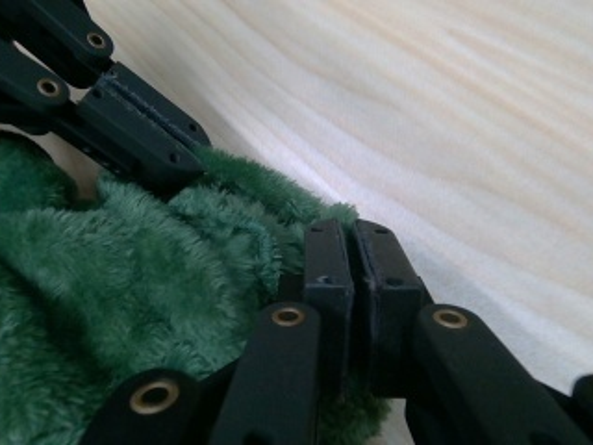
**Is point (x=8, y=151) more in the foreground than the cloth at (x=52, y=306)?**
No.

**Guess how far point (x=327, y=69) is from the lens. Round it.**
About 18 cm.

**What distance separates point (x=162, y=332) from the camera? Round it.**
About 9 cm.

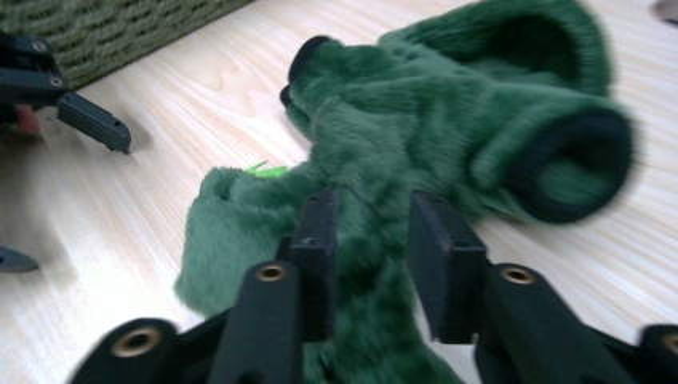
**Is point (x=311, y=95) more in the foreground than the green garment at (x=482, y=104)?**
No.

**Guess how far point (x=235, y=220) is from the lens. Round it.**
About 10 cm.

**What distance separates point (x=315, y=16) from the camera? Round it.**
About 30 cm.

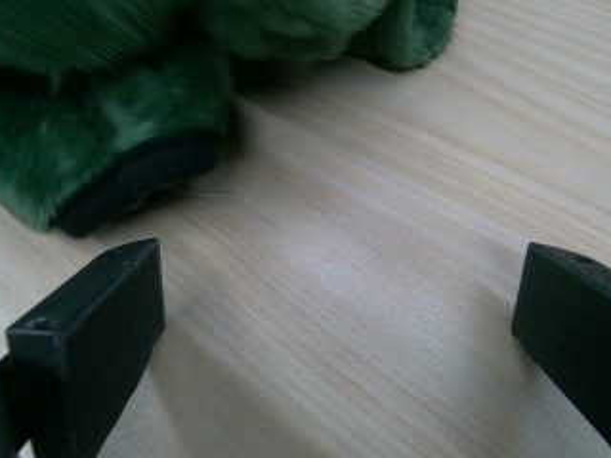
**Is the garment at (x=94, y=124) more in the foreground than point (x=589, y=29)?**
Yes.

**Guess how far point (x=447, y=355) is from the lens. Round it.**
About 10 cm.

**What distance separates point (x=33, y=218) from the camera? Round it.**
About 10 cm.

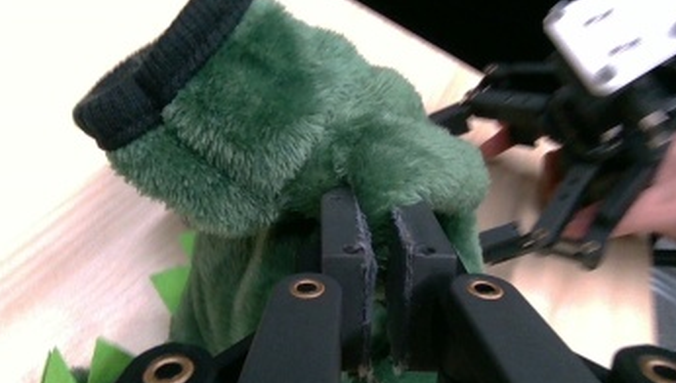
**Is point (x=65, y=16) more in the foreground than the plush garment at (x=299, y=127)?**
No.

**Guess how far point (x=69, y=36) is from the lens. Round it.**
About 26 cm.

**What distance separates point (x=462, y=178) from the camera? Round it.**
About 11 cm.

